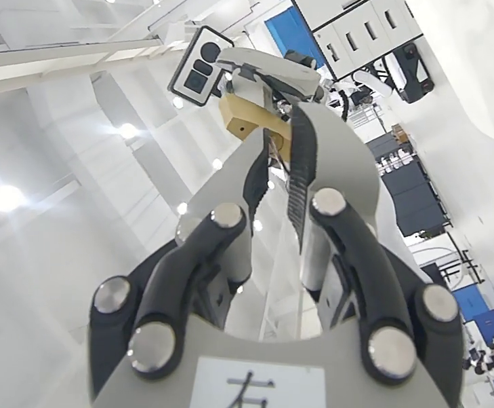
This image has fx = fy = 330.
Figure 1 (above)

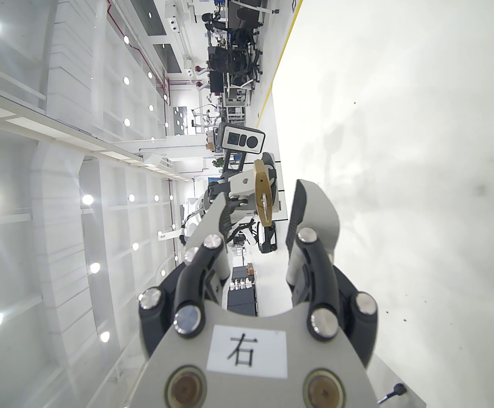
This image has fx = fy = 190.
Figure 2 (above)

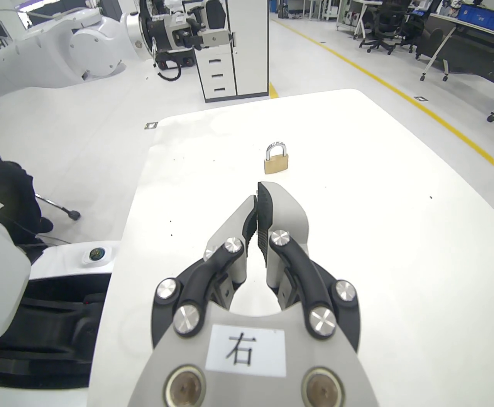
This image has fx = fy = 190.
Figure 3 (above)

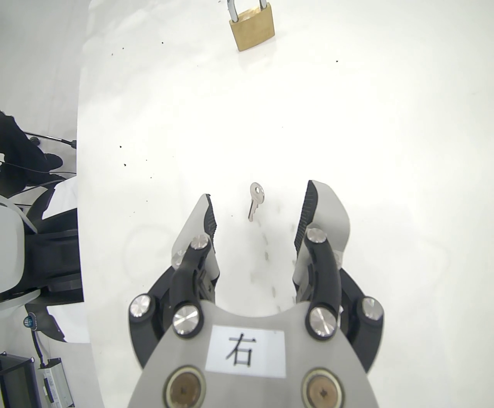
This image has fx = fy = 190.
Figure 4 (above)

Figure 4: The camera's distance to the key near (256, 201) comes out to 17 centimeters.
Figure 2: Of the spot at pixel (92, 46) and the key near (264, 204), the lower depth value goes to the key near (264, 204).
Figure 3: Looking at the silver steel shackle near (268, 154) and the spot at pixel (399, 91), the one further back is the spot at pixel (399, 91).
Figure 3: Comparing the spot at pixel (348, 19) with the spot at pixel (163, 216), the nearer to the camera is the spot at pixel (163, 216).
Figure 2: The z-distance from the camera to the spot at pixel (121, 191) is 413 centimeters.
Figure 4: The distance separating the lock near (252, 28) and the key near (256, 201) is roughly 18 centimeters.
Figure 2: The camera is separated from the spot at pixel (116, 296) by 360 centimeters.
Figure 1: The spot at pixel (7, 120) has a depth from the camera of 306 centimeters.
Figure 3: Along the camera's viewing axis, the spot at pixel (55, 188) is 147 centimeters out.
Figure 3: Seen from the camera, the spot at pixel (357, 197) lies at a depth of 29 centimeters.
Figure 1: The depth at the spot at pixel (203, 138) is 529 centimeters.
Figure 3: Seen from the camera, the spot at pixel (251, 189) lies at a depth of 32 centimeters.
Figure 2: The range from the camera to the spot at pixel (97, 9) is 319 centimeters.
